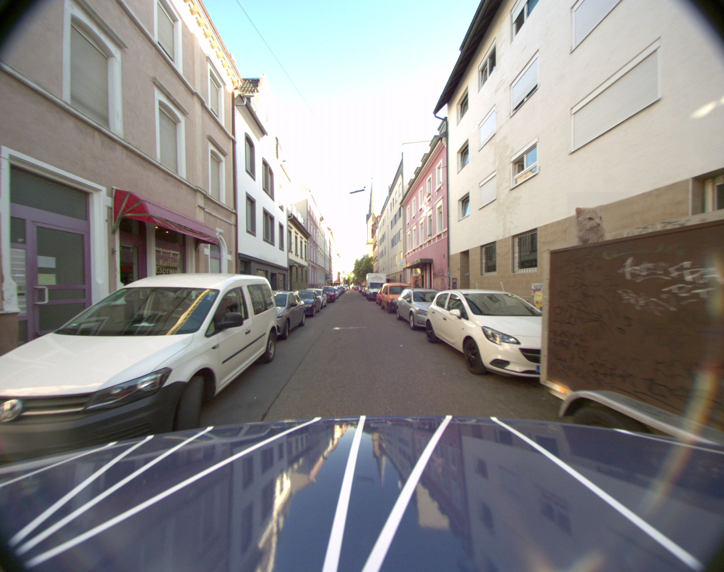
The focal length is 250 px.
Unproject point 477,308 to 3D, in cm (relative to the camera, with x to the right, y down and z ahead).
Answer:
(312, 54, 696)

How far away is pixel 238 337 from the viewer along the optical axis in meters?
3.87

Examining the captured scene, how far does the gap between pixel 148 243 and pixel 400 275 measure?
90.0ft

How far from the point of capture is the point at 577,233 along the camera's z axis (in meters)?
7.07

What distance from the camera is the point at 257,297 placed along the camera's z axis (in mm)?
4961

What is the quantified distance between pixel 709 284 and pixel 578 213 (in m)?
6.76

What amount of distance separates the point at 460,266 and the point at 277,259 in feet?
43.1

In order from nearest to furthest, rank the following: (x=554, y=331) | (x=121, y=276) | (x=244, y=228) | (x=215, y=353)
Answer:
(x=554, y=331)
(x=215, y=353)
(x=121, y=276)
(x=244, y=228)

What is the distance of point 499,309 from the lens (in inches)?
239

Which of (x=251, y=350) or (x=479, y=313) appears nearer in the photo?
(x=251, y=350)

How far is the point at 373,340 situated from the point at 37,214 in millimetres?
7820

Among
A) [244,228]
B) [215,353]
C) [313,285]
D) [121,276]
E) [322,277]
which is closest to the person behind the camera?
[215,353]

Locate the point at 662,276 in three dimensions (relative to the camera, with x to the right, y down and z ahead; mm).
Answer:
(2074, -88, 1762)

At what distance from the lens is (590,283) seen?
7.49 ft

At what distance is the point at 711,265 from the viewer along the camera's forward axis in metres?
1.55

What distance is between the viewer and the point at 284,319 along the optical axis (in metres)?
7.58

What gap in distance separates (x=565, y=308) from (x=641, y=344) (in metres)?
0.68

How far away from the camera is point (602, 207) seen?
6.22m

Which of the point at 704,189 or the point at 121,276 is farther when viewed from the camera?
the point at 121,276

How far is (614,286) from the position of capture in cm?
210

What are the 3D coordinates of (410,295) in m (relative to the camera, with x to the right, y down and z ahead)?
(1.93, 0.29, 10.39)

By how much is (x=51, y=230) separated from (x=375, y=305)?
18.9 metres

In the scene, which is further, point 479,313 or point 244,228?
point 244,228
